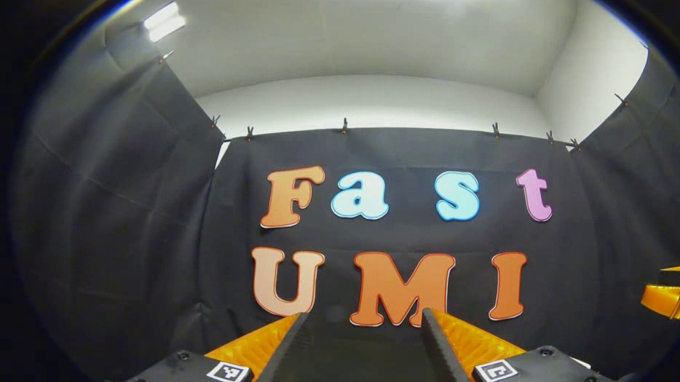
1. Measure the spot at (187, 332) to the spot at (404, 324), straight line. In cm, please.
86.8
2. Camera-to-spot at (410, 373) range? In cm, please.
54.2
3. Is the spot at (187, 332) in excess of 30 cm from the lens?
yes
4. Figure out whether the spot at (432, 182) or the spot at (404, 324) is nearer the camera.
spot at (404, 324)
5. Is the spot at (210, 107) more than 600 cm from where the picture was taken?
no
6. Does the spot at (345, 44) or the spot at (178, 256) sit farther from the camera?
spot at (345, 44)
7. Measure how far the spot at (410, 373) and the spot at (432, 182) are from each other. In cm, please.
91.3
